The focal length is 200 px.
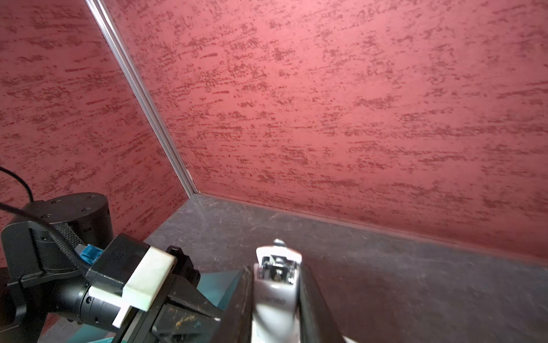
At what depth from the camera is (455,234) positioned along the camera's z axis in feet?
1.514

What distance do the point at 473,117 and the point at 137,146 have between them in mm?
914

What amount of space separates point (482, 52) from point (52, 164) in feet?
3.126

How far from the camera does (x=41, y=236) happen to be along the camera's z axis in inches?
6.95

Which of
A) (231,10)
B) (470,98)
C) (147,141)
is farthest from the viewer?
(147,141)

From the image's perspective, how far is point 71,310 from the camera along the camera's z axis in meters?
0.200

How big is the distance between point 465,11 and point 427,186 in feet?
0.954

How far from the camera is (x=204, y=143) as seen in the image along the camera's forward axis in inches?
27.63

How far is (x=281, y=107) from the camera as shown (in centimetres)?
47.8

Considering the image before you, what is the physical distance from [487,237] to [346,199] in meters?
0.290

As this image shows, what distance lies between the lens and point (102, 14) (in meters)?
0.566

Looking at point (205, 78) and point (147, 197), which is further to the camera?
point (147, 197)

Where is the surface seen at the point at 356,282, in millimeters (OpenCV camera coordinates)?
(182, 228, 440)

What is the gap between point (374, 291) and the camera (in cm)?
41.7

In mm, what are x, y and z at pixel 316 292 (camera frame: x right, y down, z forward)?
(16, 42, 74)

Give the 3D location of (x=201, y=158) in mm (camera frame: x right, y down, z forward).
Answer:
(-287, -48, 764)

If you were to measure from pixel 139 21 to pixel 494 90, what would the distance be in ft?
2.649

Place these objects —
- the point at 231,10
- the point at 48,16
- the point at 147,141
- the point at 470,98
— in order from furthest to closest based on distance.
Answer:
the point at 147,141 → the point at 48,16 → the point at 231,10 → the point at 470,98

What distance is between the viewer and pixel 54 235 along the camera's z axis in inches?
6.74

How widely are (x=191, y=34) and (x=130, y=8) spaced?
0.733 feet

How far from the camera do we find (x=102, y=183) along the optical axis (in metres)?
0.622

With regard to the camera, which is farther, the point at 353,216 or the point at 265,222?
the point at 265,222

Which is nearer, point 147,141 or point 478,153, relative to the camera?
point 478,153
